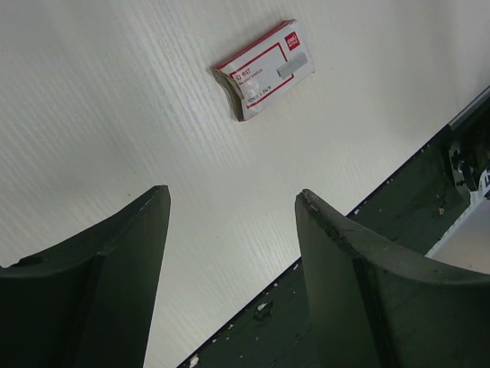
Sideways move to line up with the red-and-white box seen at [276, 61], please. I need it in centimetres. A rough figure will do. right 3
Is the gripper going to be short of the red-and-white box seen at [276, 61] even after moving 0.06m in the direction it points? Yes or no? yes
